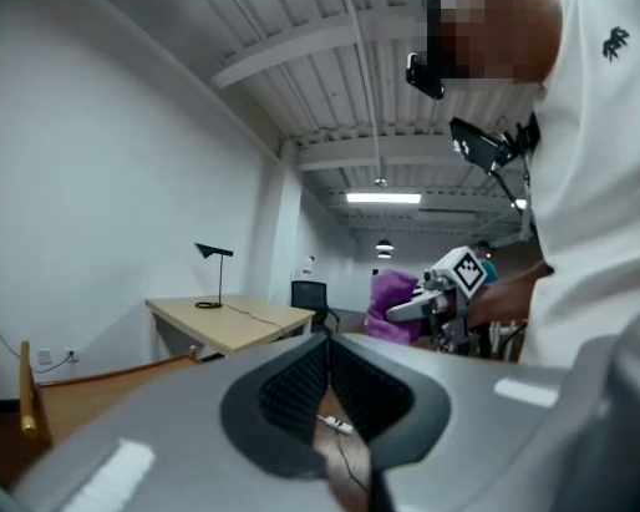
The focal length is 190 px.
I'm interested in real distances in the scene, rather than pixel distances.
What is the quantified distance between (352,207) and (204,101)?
349.1 cm

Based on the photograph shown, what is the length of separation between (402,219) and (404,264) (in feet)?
3.740

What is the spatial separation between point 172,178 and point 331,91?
5.699ft

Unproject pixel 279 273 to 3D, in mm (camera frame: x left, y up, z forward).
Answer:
(467, -205, 2142)

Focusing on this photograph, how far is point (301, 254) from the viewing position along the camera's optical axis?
10.314 feet

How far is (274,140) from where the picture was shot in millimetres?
2092

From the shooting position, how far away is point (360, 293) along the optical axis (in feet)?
15.649

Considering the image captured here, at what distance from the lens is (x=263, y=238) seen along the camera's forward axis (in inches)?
82.01

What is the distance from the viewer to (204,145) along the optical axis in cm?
132.4

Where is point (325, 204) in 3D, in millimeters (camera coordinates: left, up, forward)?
(-124, 1098, 3922)

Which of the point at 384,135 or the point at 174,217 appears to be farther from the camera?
the point at 384,135

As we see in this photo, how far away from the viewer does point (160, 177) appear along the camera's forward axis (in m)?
1.035

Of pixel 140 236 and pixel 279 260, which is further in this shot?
pixel 279 260

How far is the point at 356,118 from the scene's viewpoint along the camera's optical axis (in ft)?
6.170

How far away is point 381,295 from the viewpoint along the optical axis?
11.27 inches

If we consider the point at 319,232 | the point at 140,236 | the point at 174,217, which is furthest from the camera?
the point at 319,232

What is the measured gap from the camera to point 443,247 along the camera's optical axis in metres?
4.334

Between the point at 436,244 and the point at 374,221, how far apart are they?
1.741m

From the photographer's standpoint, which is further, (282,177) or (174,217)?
(282,177)

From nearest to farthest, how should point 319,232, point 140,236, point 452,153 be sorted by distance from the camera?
point 140,236, point 452,153, point 319,232

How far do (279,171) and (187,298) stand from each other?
1773 mm

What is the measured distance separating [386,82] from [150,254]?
2498 millimetres

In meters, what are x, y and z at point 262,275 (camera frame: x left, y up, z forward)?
(0.637, -0.226, 2.018)
